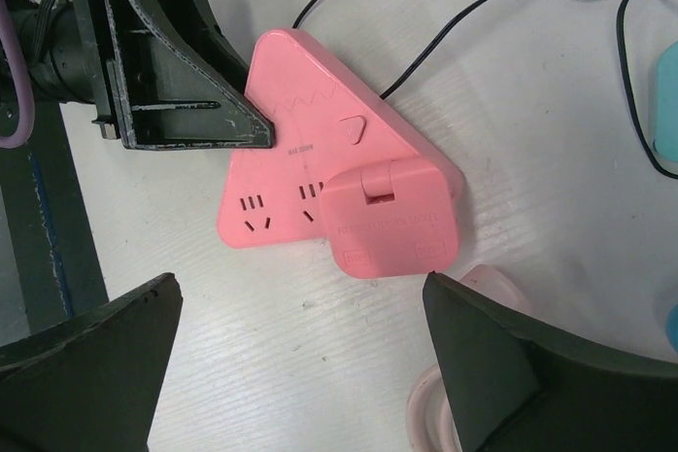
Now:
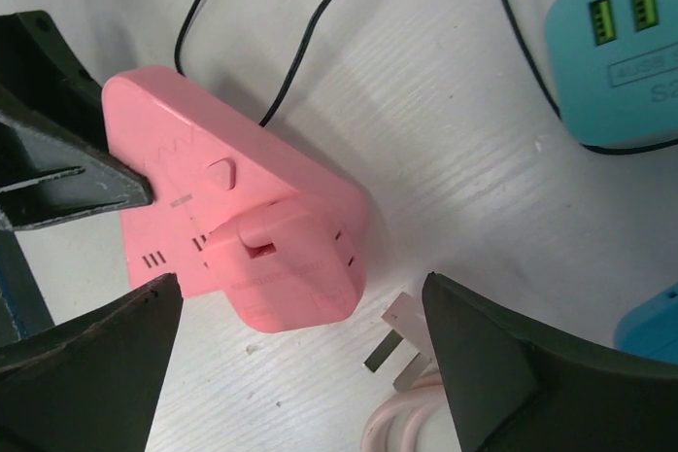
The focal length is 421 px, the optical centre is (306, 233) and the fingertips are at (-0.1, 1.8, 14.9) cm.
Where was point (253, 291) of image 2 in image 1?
[358, 236]
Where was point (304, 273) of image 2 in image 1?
[415, 223]
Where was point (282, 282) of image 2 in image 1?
[390, 229]
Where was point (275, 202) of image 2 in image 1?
[396, 160]
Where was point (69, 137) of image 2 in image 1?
[215, 74]
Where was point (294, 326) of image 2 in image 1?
[389, 273]
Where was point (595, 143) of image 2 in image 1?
[677, 162]
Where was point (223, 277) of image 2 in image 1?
[331, 220]
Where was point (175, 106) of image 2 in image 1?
[324, 64]
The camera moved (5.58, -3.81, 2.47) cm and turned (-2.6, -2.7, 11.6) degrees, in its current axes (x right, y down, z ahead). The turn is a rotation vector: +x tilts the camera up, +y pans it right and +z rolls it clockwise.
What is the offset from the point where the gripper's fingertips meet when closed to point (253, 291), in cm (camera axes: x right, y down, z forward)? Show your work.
In image 1: (358, 236)
Lens distortion: small
Without the rotation = (358, 236) rotated by (2.6, 2.7, -11.6) degrees = (376, 204)
Disparity in x = 376 - 253 = 123 px
Pixels from centre = 376 - 306 = 70 px
Depth = (focal length * move right - pixels from centre * move ahead) / disparity = (421 * 5.58 - 70 * 2.47) / 123 = (2349.18 - 172.9) / 123 = 2176.28 / 123 = 17.7 cm
Right of the camera = (x - centre x) * depth / focal length = (253 - 306) * 17.7 / 421 = -2.2 cm
Down from the camera = (y - centre y) * depth / focal length = (291 - 233) * 17.7 / 421 = 2.4 cm
From the fingertips = (right, down, depth) - fingertips = (-2.2, 2.4, 17.7) - (-0.1, 1.8, 14.9) = (-2.1, 0.6, 2.8) cm
Between the fingers? no
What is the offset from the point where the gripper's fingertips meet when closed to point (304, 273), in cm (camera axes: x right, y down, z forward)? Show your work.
In image 1: (415, 223)
Lens distortion: small
Without the rotation = (415, 223) rotated by (2.6, 2.7, -11.6) degrees = (430, 180)
Disparity in x = 430 - 304 = 126 px
Pixels from centre = 430 - 306 = 124 px
Depth = (focal length * move right - pixels from centre * move ahead) / disparity = (421 * 5.58 - 124 * 2.47) / 126 = (2349.18 - 306.28) / 126 = 2042.9 / 126 = 16.2 cm
Right of the camera = (x - centre x) * depth / focal length = (304 - 306) * 16.2 / 421 = -0.1 cm
Down from the camera = (y - centre y) * depth / focal length = (273 - 233) * 16.2 / 421 = 1.5 cm
From the fingertips = (right, down, depth) - fingertips = (-0.1, 1.5, 16.2) - (-0.1, 1.8, 14.9) = (0.0, -0.3, 1.3) cm
Between the fingers? maybe
